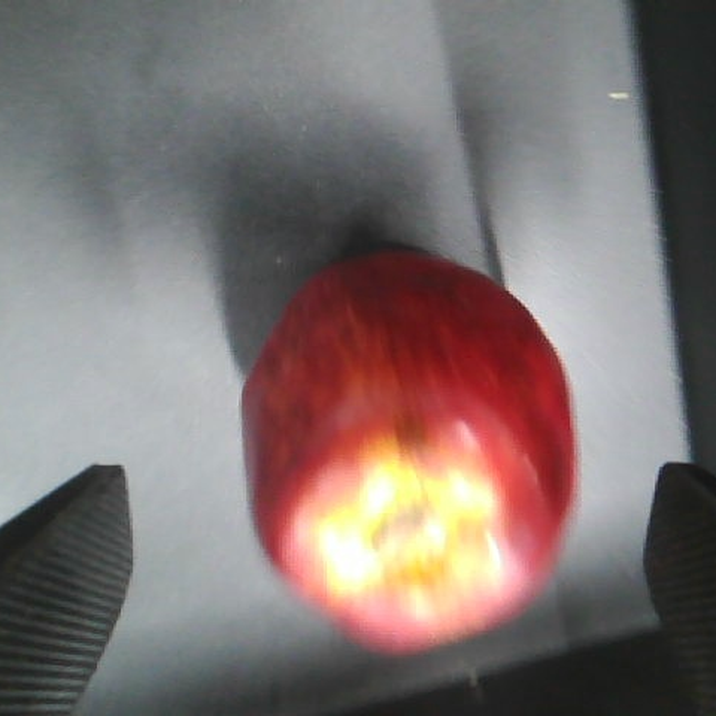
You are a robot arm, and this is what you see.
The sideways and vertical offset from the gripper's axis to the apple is 0.2 cm right and 0.8 cm up.
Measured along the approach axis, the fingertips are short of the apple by 1.3 cm.
